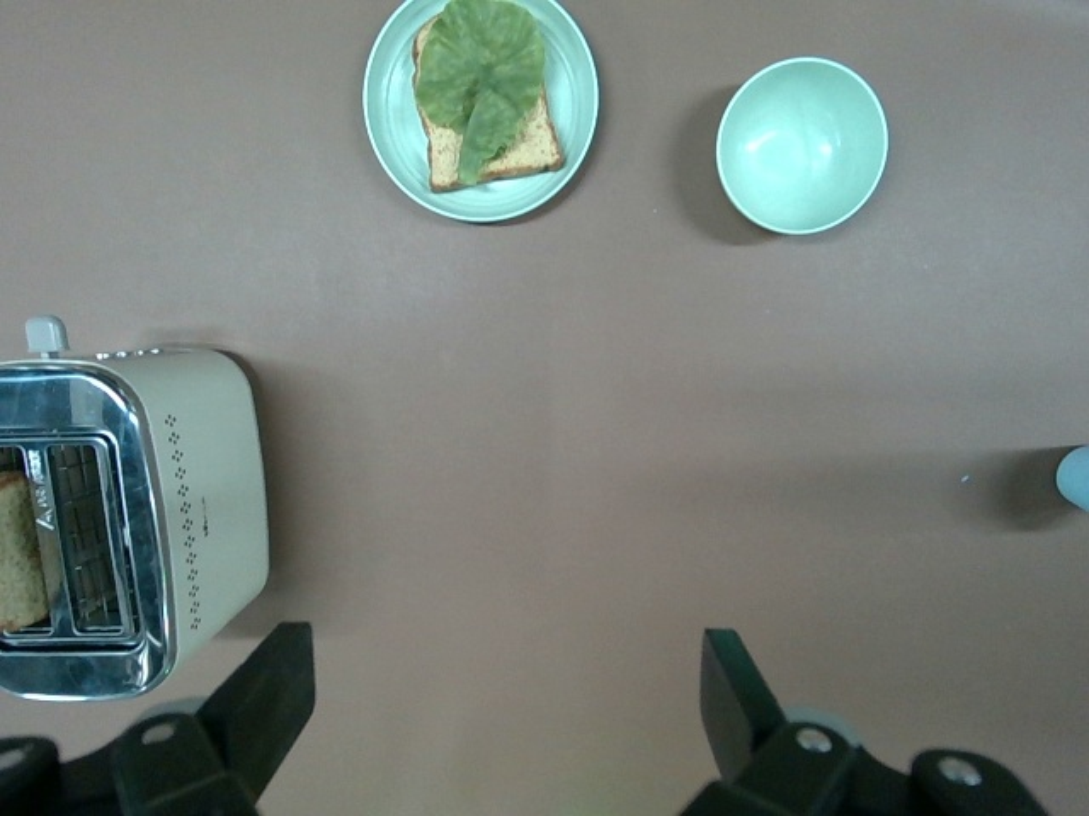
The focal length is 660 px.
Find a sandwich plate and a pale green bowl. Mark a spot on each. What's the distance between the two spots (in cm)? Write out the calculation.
Sandwich plate: at (392, 118), depth: about 56.6 cm
Pale green bowl: at (803, 131), depth: about 55.6 cm
Gap across the image: about 35.2 cm
Depth gap = 56.6 - 55.6 = 1.0 cm
Straight-line distance = sqrt(gap across the image^2 + depth gap^2) = sqrt(35.2^2 + 1.0^2) = 35.2 cm
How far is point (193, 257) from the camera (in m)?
0.605
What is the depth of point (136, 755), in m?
0.100
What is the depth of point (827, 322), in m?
0.595
